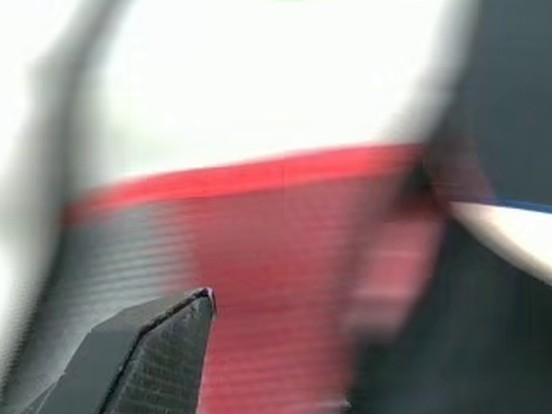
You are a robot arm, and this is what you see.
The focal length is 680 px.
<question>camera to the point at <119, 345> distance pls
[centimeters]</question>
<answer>8 centimeters</answer>
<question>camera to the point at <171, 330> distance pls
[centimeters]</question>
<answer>9 centimeters</answer>
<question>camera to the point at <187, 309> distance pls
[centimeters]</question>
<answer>10 centimeters</answer>
